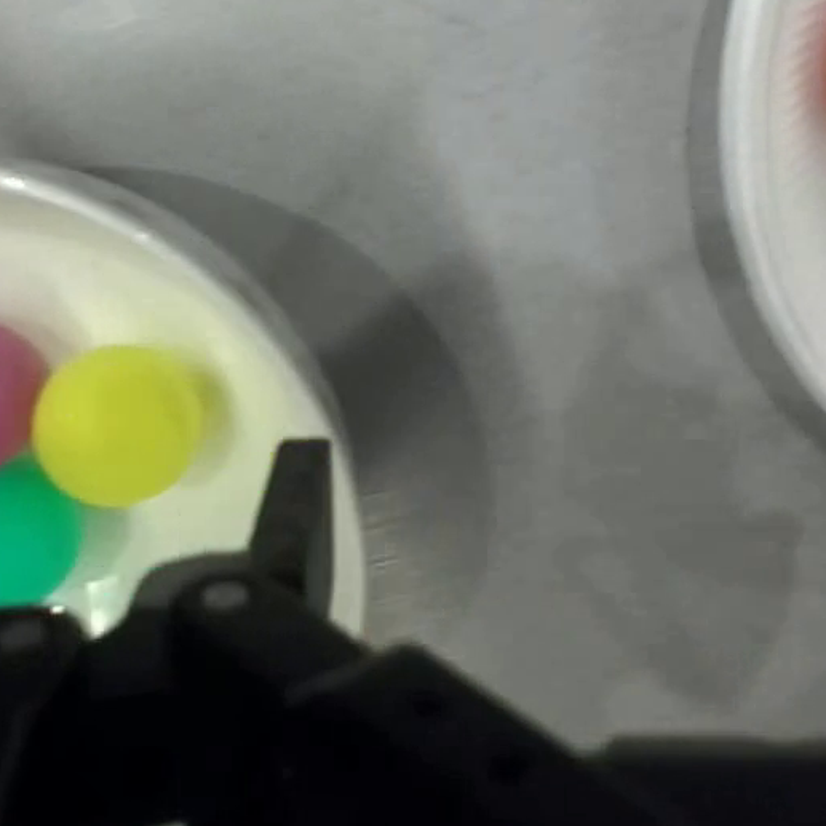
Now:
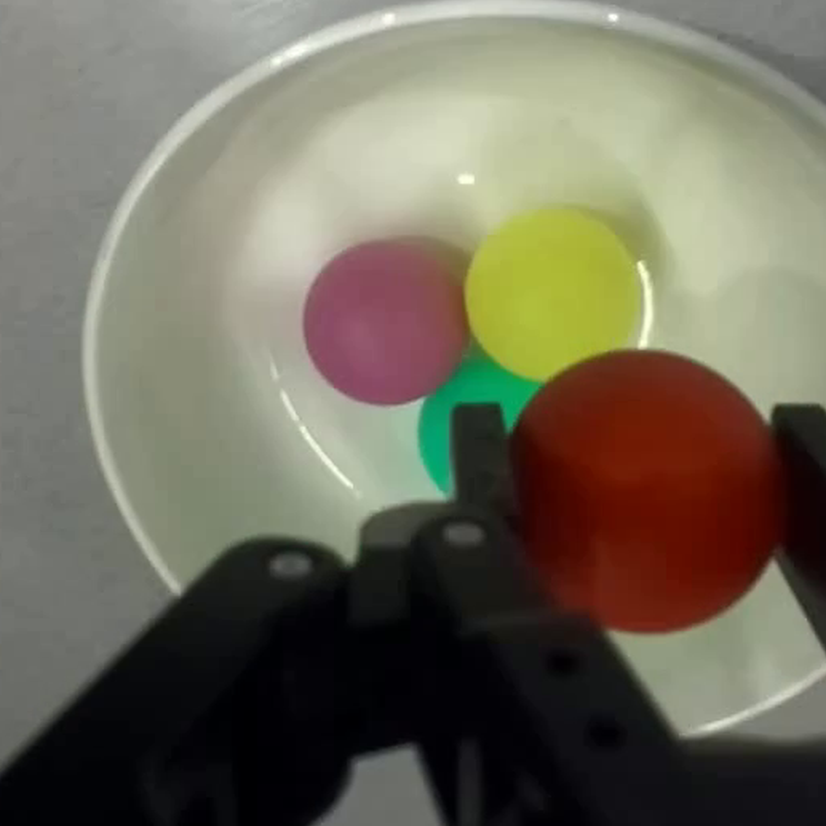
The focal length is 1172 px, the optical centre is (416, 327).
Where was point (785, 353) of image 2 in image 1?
hidden
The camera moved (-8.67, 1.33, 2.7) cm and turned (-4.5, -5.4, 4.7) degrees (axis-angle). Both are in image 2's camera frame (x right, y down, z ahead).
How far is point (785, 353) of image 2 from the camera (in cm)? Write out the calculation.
Match in image 1: hidden, so can't triangulate
Depth ≈ 27.7 cm
